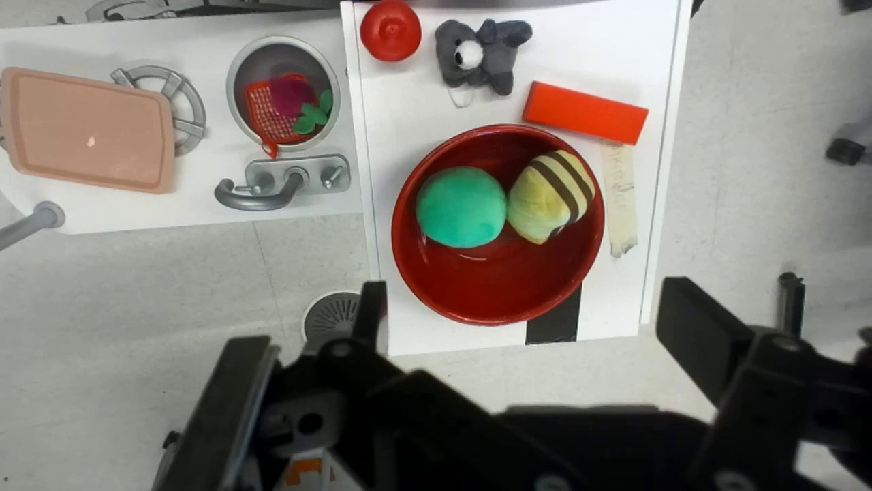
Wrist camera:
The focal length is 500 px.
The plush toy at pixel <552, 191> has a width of 7 centimeters.
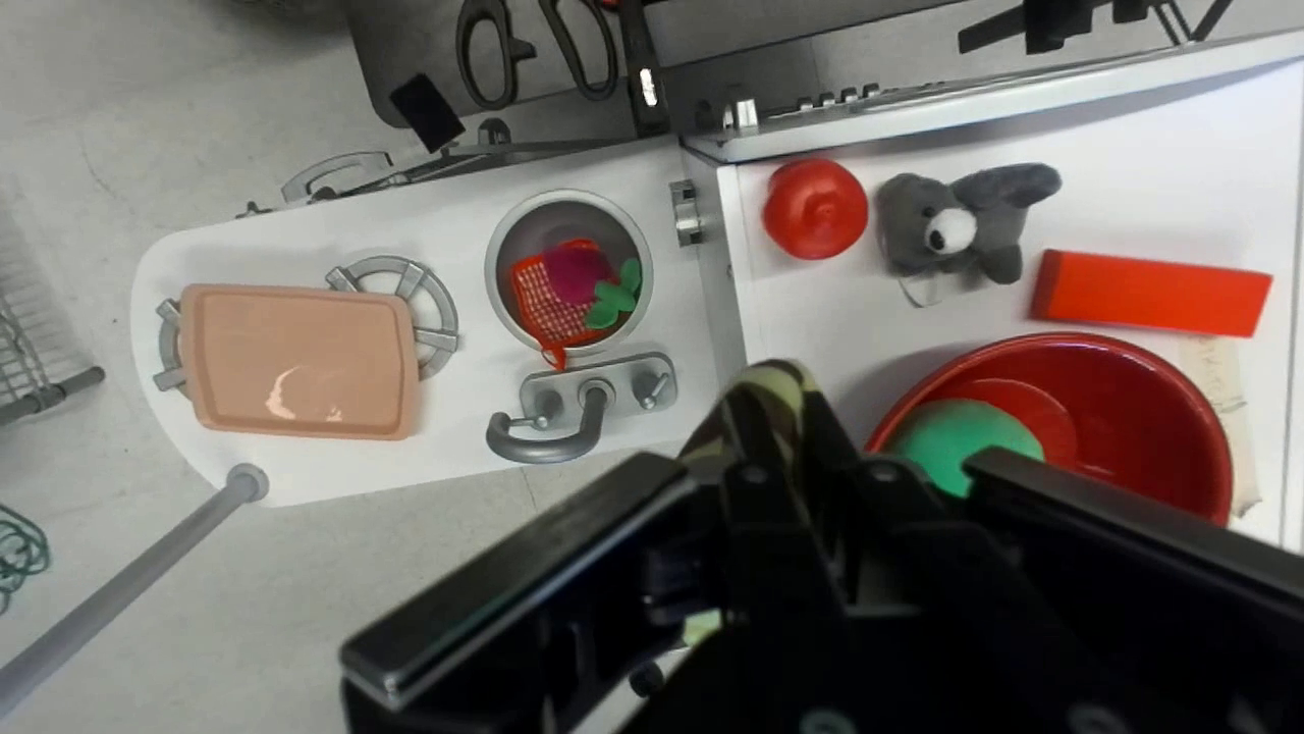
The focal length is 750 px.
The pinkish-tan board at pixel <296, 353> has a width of 15 centimeters.
